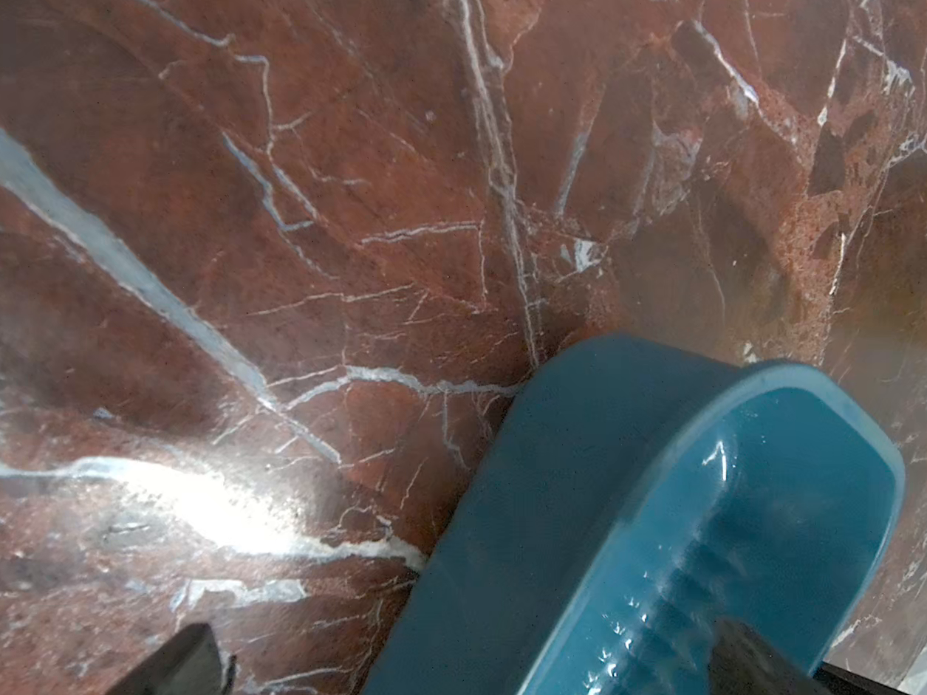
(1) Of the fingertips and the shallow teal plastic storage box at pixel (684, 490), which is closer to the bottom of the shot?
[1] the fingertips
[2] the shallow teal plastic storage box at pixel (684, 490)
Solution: [1] the fingertips
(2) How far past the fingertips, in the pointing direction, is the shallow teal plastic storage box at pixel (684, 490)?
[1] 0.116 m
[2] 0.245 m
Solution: [1] 0.116 m
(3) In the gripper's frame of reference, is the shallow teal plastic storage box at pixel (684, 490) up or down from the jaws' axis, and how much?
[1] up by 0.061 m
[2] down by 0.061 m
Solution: [2] down by 0.061 m
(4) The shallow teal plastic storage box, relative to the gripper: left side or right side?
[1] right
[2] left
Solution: [1] right
